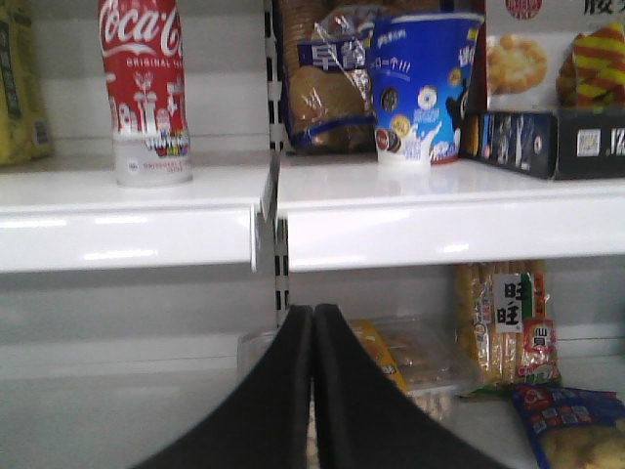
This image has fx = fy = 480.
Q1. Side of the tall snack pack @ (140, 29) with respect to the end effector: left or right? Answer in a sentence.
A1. For alignment with the tall snack pack @ (140, 29), the direction of travel is left.

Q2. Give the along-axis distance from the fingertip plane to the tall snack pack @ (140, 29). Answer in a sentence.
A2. The approach depth from the fingertips to the tall snack pack @ (140, 29) is about 22.2 centimeters.

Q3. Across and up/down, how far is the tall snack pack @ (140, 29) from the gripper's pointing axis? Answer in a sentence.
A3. The in-plane displacement from the gripper axis to the tall snack pack @ (140, 29) amounts to 10.5 centimeters to the left and 7.4 centimeters up.

